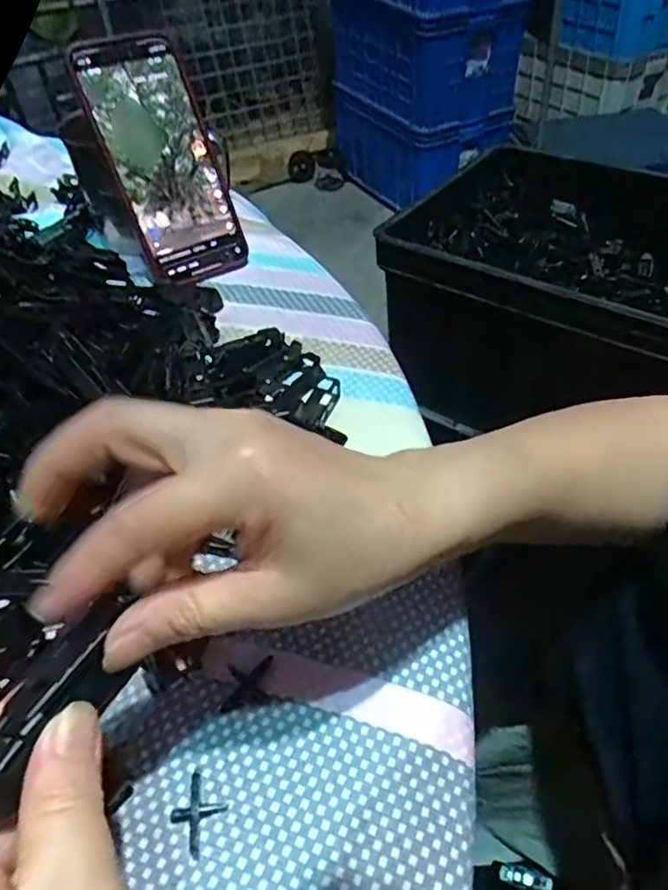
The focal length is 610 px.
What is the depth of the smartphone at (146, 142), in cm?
43.6
